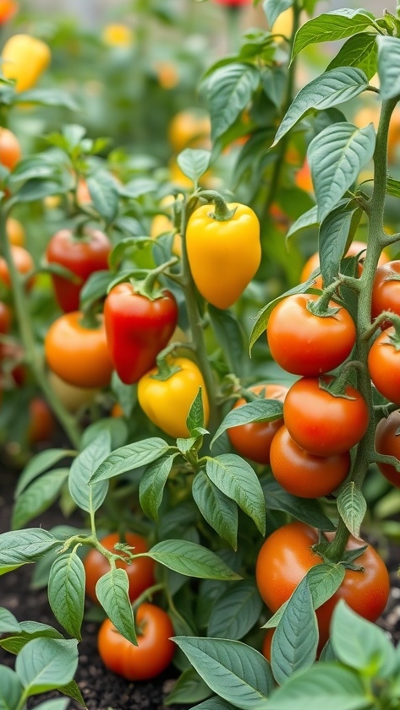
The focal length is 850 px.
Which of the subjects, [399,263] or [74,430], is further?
[74,430]

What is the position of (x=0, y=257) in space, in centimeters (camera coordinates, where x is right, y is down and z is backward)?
(-37, -18, -158)

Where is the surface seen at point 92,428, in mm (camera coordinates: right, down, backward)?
(-154, 105, -1216)

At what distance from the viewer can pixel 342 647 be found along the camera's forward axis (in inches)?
27.0

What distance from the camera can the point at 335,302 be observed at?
2.95 feet

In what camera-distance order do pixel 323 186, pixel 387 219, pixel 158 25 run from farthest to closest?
pixel 158 25
pixel 387 219
pixel 323 186

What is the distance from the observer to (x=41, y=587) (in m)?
1.41

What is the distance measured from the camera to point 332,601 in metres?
0.95

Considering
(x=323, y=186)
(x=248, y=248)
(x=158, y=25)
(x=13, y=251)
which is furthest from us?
(x=158, y=25)

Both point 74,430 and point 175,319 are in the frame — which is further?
point 74,430

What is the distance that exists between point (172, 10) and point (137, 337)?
6.02 feet

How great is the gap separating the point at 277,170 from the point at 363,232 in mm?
304

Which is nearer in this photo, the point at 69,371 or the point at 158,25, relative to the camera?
the point at 69,371

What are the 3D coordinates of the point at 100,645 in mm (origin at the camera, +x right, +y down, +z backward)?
(-135, 395, -1155)

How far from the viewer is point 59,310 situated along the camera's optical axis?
1.65m

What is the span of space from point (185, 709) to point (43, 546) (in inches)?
13.4

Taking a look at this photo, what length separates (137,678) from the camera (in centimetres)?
114

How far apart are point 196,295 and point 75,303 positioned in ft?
1.10

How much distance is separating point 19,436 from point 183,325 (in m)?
0.65

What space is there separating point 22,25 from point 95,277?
5.09 ft

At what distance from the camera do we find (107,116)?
8.11 ft

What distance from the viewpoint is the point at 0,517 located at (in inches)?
63.8

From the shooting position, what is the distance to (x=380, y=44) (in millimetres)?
762
